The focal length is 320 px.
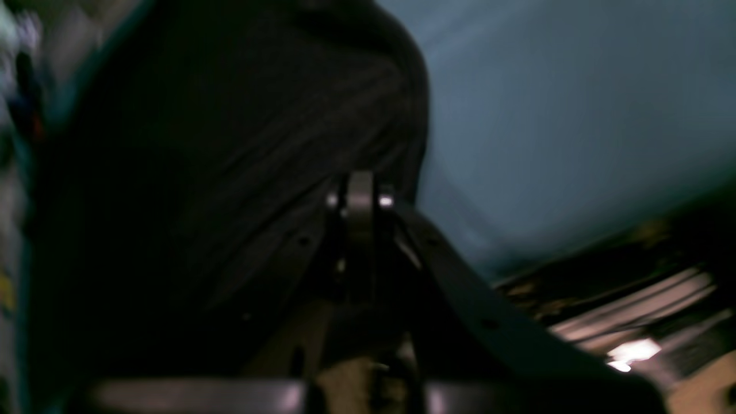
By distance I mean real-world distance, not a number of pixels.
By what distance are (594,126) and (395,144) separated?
0.123m

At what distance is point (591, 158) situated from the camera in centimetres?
17.4

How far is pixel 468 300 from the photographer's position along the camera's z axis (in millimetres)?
61

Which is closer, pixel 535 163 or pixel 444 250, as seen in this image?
pixel 444 250

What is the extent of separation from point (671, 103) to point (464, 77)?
116 mm

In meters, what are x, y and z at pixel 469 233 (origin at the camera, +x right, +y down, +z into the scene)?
(0.061, 0.016, 0.191)

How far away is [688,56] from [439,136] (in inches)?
5.53

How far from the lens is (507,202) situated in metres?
0.186

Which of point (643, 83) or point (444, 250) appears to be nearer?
point (444, 250)

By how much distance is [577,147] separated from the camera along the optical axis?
17.9cm

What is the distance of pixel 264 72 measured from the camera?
33.5 cm

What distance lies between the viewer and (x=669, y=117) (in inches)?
6.49

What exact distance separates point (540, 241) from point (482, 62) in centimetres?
13.2

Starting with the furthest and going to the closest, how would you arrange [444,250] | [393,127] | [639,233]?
[393,127], [639,233], [444,250]

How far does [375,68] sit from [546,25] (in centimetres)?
12.9

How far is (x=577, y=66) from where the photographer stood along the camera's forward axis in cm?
19.4

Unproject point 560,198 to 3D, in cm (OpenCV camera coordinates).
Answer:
(10.6, -0.5, 17.4)

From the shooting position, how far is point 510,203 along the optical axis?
185mm

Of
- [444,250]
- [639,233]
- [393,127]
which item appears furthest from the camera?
[393,127]

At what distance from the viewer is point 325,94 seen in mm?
289

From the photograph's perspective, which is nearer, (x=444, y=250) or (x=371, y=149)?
(x=444, y=250)

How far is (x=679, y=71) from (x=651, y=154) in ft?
0.174

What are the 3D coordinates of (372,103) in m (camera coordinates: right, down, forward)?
(0.003, -0.086, 0.261)
